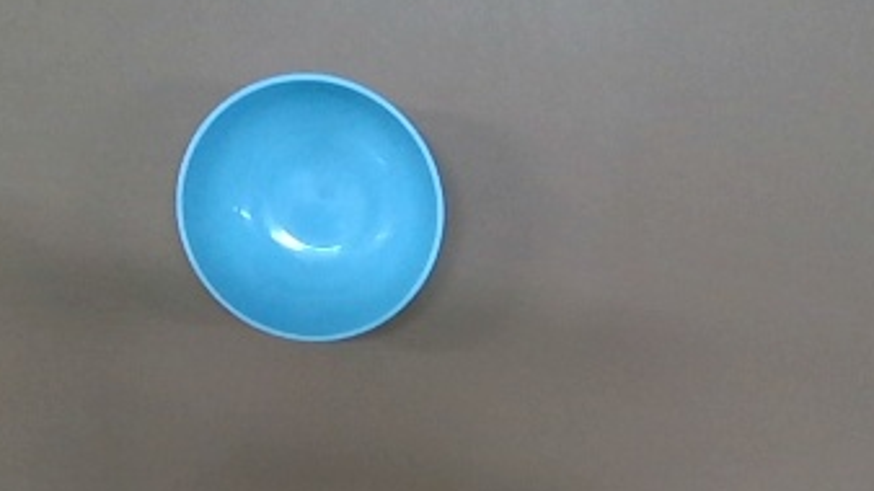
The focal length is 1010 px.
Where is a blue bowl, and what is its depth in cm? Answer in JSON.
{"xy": [309, 182], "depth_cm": 54.4}
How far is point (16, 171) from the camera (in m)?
0.550
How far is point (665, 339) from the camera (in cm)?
58.5
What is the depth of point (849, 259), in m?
0.572
